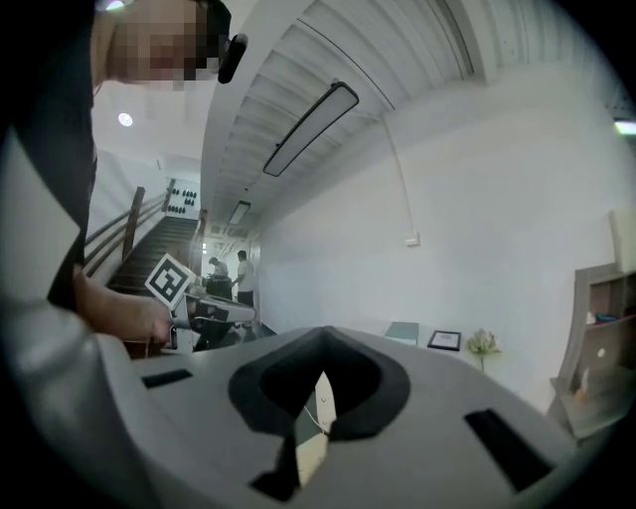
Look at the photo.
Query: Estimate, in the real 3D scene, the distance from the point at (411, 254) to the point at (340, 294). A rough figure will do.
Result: About 74 cm.
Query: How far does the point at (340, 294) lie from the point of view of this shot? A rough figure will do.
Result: Somewhere near 139 cm.
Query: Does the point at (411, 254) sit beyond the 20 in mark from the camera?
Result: yes
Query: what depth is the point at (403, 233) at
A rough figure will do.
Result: 98 cm or so.
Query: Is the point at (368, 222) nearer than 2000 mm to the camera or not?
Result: yes
